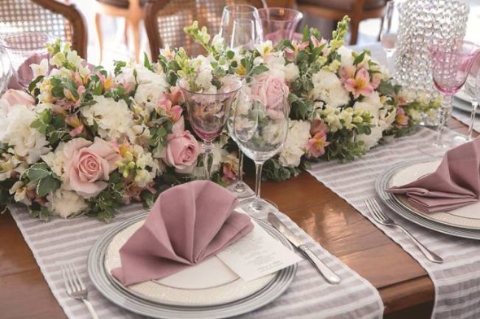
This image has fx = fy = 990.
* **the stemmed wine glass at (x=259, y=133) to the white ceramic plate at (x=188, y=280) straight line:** 0.3 meters
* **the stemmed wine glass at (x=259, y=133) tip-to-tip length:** 0.2 meters
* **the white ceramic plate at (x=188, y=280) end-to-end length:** 0.2 meters
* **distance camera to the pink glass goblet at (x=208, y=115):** 1.7 meters
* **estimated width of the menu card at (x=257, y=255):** 0.1 meters
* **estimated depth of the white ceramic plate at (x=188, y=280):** 1.5 meters
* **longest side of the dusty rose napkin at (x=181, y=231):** 0.2 meters
